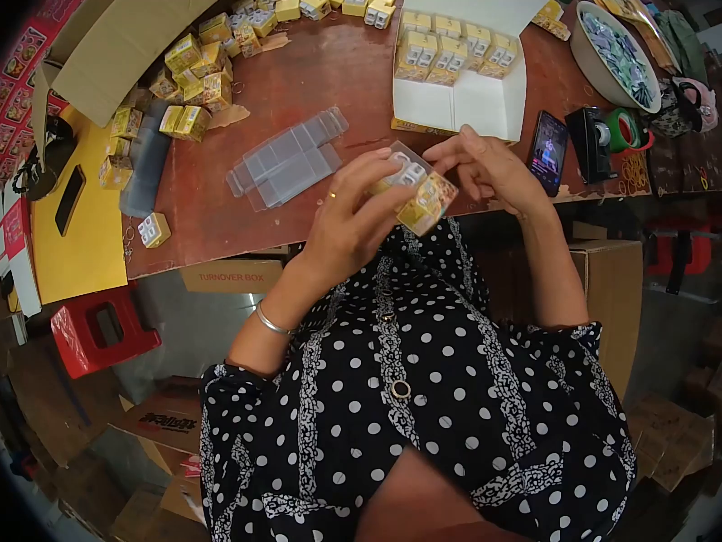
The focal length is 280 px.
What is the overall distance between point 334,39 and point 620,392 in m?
1.03

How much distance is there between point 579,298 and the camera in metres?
0.28

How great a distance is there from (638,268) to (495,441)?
0.58 metres

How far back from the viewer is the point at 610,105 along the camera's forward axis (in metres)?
0.38

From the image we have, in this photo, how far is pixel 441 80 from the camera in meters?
0.36

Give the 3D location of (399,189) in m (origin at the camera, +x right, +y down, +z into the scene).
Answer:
(0.034, -0.073, 0.244)

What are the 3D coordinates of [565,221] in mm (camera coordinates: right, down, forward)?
(890, -212, 972)

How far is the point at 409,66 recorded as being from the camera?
34.0 centimetres

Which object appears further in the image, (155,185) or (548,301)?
(155,185)

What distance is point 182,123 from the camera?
33.5 cm

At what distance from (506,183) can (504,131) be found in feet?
0.72

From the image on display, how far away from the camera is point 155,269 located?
404 millimetres

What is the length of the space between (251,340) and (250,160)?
264mm

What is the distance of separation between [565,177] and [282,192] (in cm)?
50.6

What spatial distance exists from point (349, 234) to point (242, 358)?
0.737 ft

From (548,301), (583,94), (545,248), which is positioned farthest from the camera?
(583,94)

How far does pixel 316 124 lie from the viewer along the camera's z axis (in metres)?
0.39

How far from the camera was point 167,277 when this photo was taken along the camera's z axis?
1.00m

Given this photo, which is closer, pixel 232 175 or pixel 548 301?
pixel 548 301

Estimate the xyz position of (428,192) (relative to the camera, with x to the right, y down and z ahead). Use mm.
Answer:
(66, -77, 263)

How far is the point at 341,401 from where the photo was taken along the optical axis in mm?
224

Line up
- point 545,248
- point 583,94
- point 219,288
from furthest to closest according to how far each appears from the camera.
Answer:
point 219,288, point 583,94, point 545,248

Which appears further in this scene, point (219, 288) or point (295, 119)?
point (219, 288)
